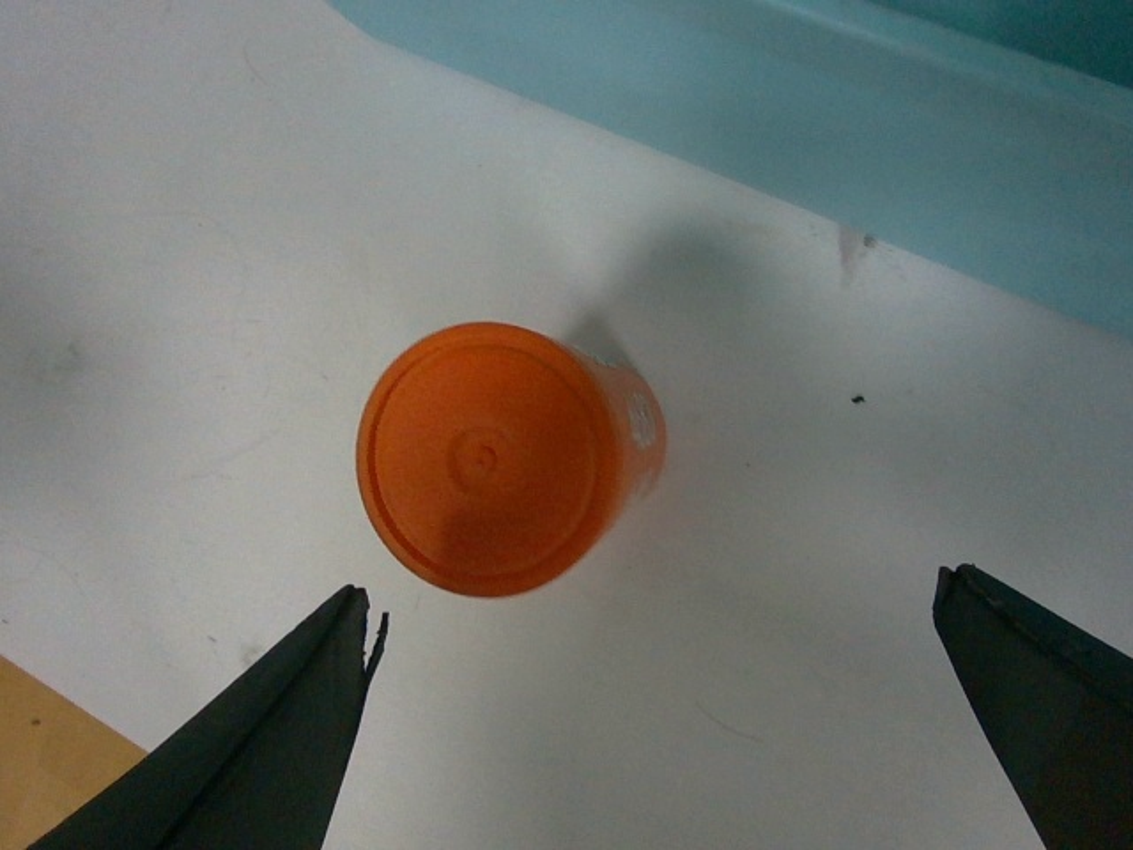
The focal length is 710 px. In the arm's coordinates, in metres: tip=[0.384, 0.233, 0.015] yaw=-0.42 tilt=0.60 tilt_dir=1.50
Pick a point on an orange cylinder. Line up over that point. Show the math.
Orange cylinder: pixel (508, 443)
Spot straight below the gripper: (673, 528)
Offset right in the picture: about -0.020 m
Offset up in the picture: about 0.022 m
Picture right, in the arm's axes = (cos(yaw), sin(yaw)) = (cos(-0.42), sin(-0.42)) = (0.913, -0.408)
Picture up, in the arm's axes = (-sin(yaw), cos(yaw)) = (0.408, 0.913)
Move = offset right * picture right + offset up * picture up = -0.020 * (0.913, -0.408) + 0.022 * (0.408, 0.913) = (-0.009, 0.028) m
Target = tip + move = (0.384, 0.233) + (-0.009, 0.028) = (0.375, 0.261) m
Length of the move = sqrt((-0.009)^2 + 0.028^2) = 0.029 m
Lined up before moving (within 0.02 m)? 0.029 >= 0.02, so no
